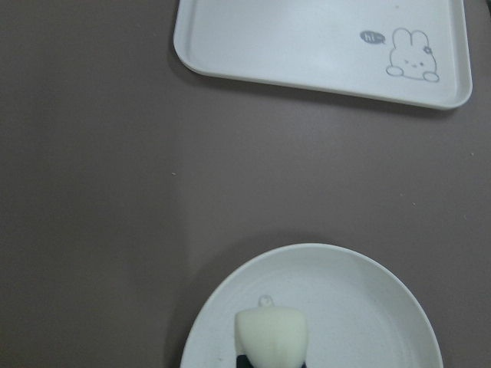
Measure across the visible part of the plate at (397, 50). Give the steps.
Real size: about 29.4 cm
Edges: (177, 54), (468, 54)
Apparent size = 468 - 177 = 291 px
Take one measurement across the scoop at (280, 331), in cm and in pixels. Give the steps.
Real size: about 2.6 cm
Edges: (235, 331), (307, 331)
Apparent size = 307 - 235 = 72 px
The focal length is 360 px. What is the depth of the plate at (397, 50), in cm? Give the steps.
Depth = focal length * real size / apparent size = 360 * 29.4 / 291 = 36.4 cm
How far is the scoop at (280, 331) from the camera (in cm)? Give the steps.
Depth = focal length * real size / apparent size = 360 * 2.6 / 72 = 13.0 cm
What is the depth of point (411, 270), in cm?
30.0
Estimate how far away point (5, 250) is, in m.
0.262
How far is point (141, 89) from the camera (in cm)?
31.0
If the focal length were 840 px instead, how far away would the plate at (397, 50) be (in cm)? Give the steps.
Depth = focal length * real size / apparent size = 840 * 29.4 / 291 = 84.9 cm
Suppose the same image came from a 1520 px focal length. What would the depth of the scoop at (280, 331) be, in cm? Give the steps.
Depth = focal length * real size / apparent size = 1520 * 2.6 / 72 = 54.9 cm
